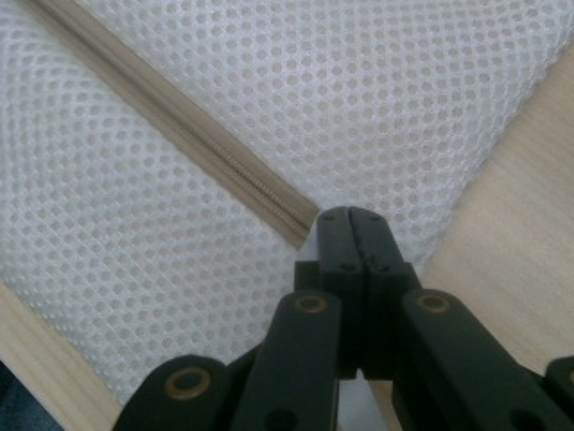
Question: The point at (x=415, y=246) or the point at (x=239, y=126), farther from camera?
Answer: the point at (x=239, y=126)

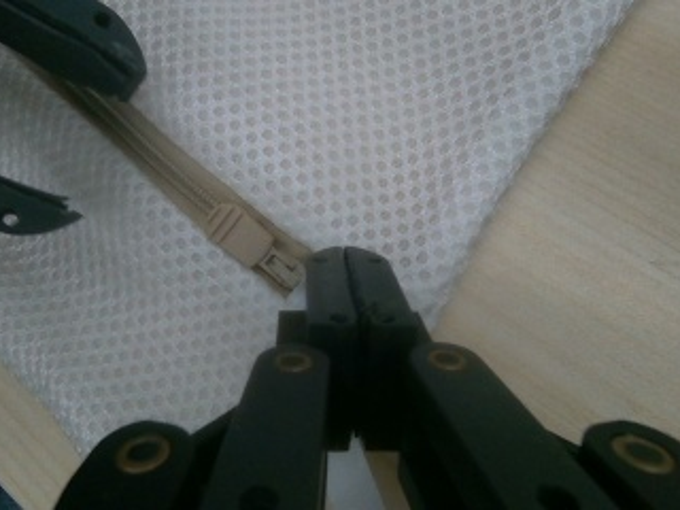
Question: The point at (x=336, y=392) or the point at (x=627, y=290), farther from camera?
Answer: the point at (x=627, y=290)

